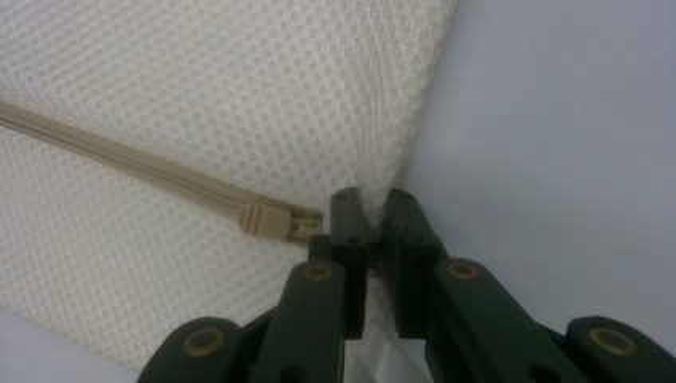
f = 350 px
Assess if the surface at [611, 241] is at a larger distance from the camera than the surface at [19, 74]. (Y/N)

N.

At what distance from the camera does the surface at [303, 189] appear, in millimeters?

103 millimeters.

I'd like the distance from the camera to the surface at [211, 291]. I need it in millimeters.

117 millimeters.

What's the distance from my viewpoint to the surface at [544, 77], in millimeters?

104 millimeters.

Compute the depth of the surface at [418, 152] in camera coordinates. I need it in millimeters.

104 millimeters.

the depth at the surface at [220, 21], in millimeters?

106 millimeters.

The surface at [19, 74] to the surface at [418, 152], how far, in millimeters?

159 millimeters.

